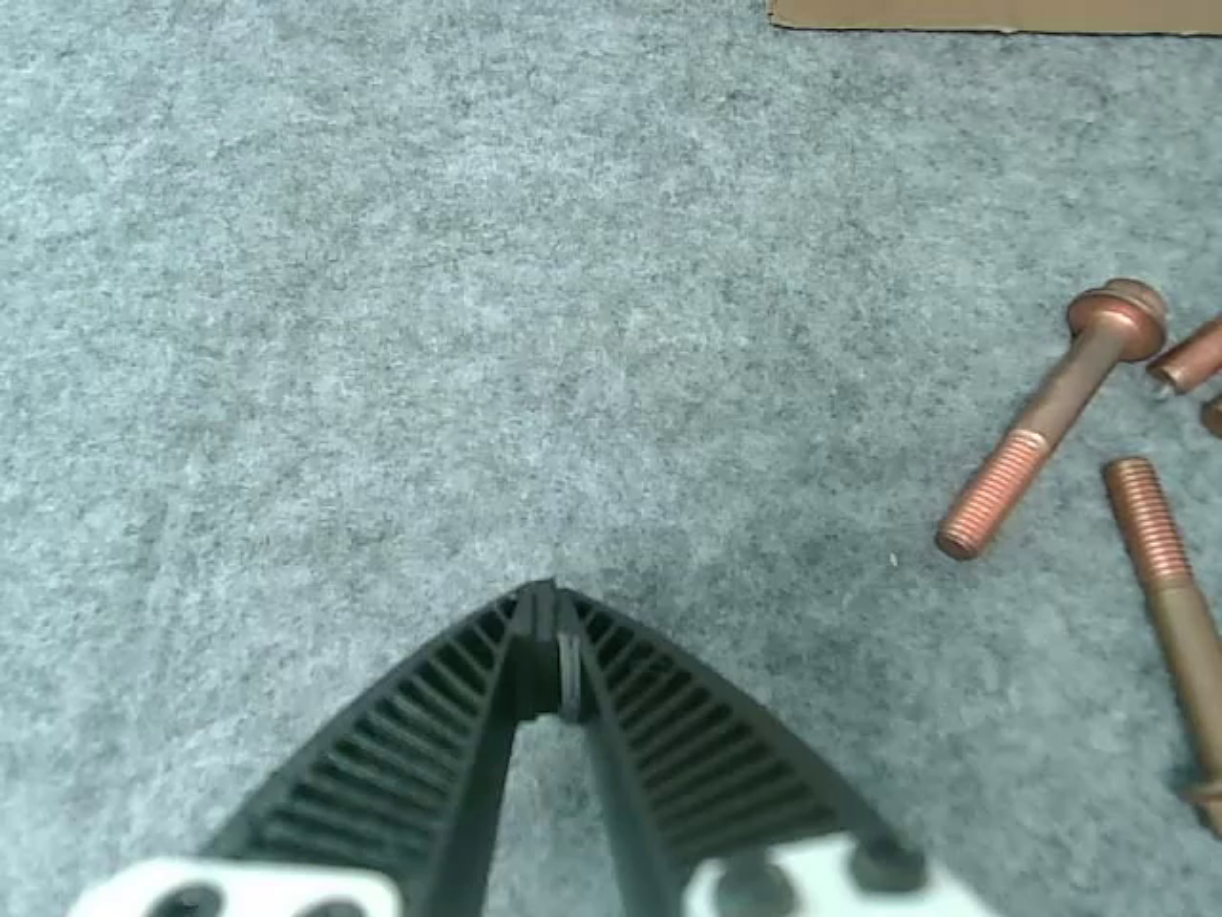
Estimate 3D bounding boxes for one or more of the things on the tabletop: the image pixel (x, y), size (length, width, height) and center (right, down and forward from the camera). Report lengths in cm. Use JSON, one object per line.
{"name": "copper-colored bolt", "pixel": [1123, 319], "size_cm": [7.4, 1.9, 1.6], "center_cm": [9.1, -0.8, 18.5]}

